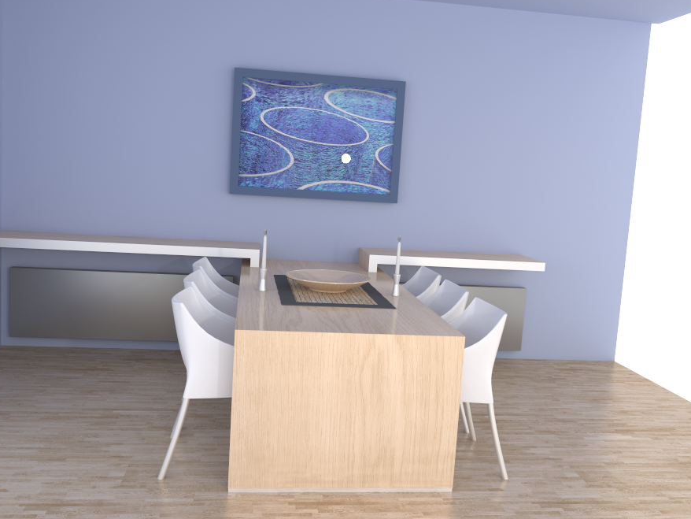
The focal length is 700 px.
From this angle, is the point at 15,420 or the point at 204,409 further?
the point at 204,409

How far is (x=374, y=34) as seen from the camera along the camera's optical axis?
514 cm

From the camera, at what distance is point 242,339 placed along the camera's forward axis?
2944 millimetres

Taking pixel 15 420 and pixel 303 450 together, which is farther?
pixel 15 420

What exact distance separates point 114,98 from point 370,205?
2005mm

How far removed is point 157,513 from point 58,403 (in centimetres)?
147

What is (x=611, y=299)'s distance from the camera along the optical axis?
5.67m

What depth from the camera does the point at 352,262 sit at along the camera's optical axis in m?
5.35

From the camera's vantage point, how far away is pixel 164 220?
16.8 ft

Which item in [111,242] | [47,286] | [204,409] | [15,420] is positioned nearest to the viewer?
[15,420]

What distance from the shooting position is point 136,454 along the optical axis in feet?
11.0

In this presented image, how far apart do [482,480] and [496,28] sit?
3441 millimetres

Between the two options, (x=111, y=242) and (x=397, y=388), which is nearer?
(x=397, y=388)

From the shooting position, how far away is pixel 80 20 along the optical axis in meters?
4.87

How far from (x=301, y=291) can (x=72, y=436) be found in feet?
4.57

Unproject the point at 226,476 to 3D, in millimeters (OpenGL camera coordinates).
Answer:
(-541, -985, -3174)

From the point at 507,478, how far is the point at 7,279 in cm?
374

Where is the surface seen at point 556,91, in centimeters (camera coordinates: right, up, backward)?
(163, 130, -538)

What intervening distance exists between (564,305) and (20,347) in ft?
13.6

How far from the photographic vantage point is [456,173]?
17.6ft

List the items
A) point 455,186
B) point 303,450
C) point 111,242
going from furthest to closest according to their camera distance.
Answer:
point 455,186, point 111,242, point 303,450

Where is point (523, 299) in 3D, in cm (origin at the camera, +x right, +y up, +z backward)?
(140, -32, -549)

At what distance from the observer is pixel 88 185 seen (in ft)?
16.5
